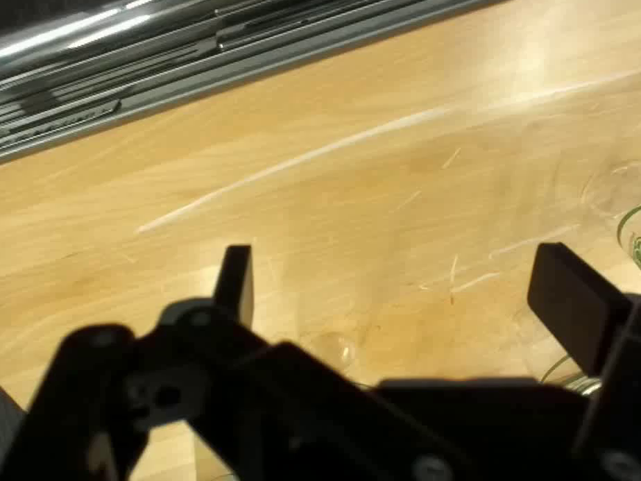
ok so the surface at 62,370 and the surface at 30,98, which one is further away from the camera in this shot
The surface at 30,98 is more distant.

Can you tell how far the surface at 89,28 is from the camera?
It's roughly 30.5 cm from the lens.

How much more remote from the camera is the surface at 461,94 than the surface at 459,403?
Depth difference is 25.6 cm.

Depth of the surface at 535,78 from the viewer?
About 34.8 cm from the camera.

